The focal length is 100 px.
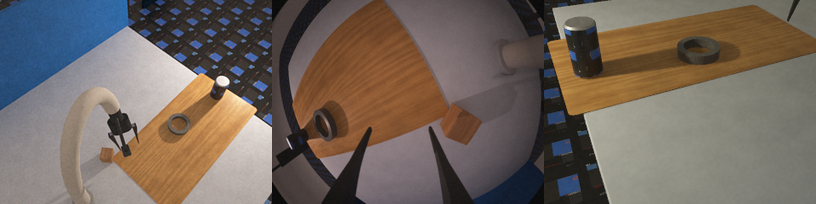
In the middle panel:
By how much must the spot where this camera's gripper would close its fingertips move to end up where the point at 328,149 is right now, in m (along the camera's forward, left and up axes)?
(0.134, 0.302, -0.148)

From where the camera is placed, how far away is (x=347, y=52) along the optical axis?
0.598 feet

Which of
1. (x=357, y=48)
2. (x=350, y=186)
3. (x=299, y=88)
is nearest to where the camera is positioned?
(x=350, y=186)

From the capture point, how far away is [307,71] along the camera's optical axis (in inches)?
8.31

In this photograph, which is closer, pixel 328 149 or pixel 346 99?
pixel 346 99

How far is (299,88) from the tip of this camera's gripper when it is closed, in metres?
0.479

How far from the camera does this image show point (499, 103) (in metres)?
0.165

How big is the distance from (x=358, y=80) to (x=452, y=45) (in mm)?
210

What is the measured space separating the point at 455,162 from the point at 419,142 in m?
0.129

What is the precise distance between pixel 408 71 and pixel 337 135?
0.279 meters

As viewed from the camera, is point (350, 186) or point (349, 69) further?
point (349, 69)

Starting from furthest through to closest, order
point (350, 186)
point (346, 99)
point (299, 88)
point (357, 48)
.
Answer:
point (299, 88) → point (346, 99) → point (357, 48) → point (350, 186)

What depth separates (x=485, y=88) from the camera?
165 millimetres

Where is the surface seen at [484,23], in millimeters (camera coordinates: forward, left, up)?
(130, -186, 191)

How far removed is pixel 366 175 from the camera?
0.262 meters

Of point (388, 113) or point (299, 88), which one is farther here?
point (299, 88)

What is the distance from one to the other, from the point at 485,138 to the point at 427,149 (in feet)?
0.518

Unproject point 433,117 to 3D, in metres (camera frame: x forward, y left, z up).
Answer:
(0.189, -0.050, -0.030)

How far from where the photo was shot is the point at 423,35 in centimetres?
16.1

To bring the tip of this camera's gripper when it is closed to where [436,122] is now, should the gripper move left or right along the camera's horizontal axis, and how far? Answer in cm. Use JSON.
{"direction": "right", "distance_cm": 6.9}

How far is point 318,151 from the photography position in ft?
0.949

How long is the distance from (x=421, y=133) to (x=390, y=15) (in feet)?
0.898

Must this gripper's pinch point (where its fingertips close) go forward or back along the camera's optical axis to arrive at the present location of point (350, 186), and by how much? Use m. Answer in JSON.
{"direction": "back", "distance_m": 0.077}

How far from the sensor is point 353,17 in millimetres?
161

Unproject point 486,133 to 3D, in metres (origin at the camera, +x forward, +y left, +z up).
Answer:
(0.183, -0.198, -0.079)

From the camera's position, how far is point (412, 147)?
21.1 centimetres

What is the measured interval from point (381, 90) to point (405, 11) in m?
0.186
